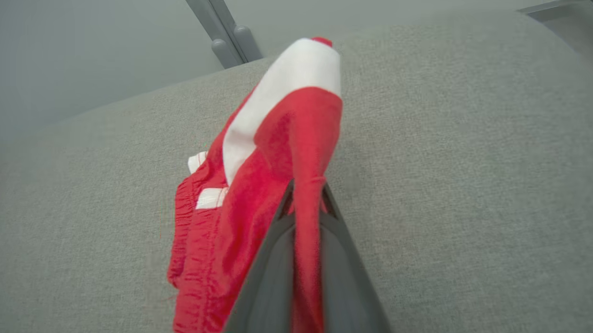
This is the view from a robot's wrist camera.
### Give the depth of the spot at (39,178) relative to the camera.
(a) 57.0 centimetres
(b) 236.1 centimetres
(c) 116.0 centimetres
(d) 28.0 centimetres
d

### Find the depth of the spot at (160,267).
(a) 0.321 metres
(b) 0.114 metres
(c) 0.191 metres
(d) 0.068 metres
c

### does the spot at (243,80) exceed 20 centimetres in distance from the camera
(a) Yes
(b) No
a

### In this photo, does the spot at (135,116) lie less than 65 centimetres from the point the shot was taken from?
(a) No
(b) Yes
b

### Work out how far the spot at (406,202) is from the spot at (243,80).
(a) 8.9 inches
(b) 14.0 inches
a

